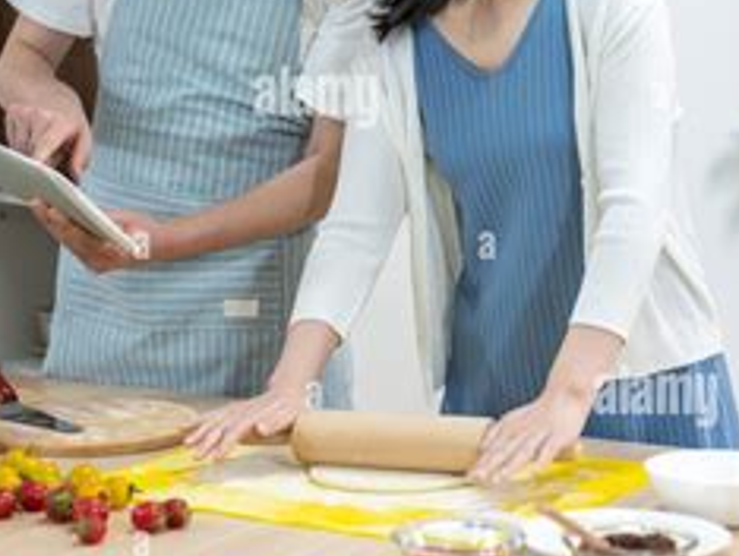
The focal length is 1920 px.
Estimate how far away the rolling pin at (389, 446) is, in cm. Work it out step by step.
Endpoints: (288, 436), (482, 445)
Physical size: about 20.3 cm
Size in pixels = sqrt((482 - 288)^2 + (445 - 436)^2) = 194 px
Distance = focal length * physical size / size in pixels = 1920 * 20.3 / 194 = 200.9 cm
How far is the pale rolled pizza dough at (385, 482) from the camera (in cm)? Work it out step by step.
Endpoints: (306, 477), (464, 489)
Physical size: about 16.4 cm
Size in pixels = sqrt((464 - 306)^2 + (489 - 477)^2) = 158 px
Distance = focal length * physical size / size in pixels = 1920 * 16.4 / 158 = 199.3 cm
